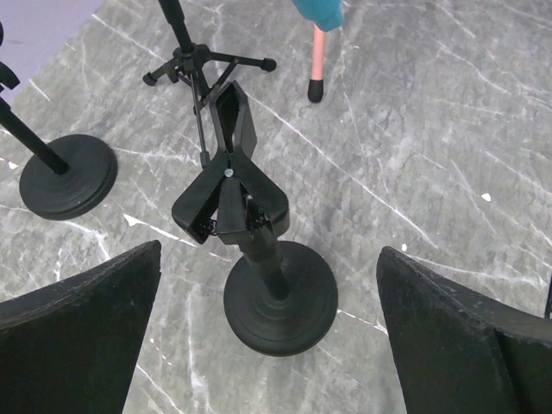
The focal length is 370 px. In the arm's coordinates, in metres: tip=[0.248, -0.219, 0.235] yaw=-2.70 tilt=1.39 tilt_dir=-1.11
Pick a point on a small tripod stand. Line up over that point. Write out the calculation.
Small tripod stand: pixel (193, 55)
Where the gripper would land: (304, 341)
Gap right in the image ≈ -0.108 m
Gap up in the image ≈ 0.283 m
Image right, in the arm's axes = (cos(yaw), sin(yaw)) = (cos(-2.70), sin(-2.70)) = (-0.904, -0.427)
Image up, in the arm's axes = (-sin(yaw), cos(yaw)) = (0.427, -0.904)
Move = gap right · image right + gap up · image up = -0.108 · (-0.904, -0.427) + 0.283 · (0.427, -0.904) = (0.218, -0.210) m
Target = tip + move = (0.248, -0.219) + (0.218, -0.210) = (0.466, -0.429) m
Distance to move = √(0.218² + (-0.210)²) = 0.303 m
Lined up before moving (within 0.02 m)? 0.303 ≥ 0.02, so no
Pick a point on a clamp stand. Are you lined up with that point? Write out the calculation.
Clamp stand: pixel (69, 172)
Where the gripper would land: (304, 341)
Gap right in the image ≈ -0.269 m
Gap up in the image ≈ 0.188 m
Image right, in the arm's axes = (cos(yaw), sin(yaw)) = (cos(-2.70), sin(-2.70)) = (-0.904, -0.427)
Image up, in the arm's axes = (-sin(yaw), cos(yaw)) = (0.427, -0.904)
Move = gap right · image right + gap up · image up = -0.269 · (-0.904, -0.427) + 0.188 · (0.427, -0.904) = (0.323, -0.055) m
Target = tip + move = (0.248, -0.219) + (0.323, -0.055) = (0.571, -0.274) m
Distance to move = √(0.323² + (-0.055)²) = 0.328 m
Lined up (within 0.02 m)? 0.328 ≥ 0.02, so no
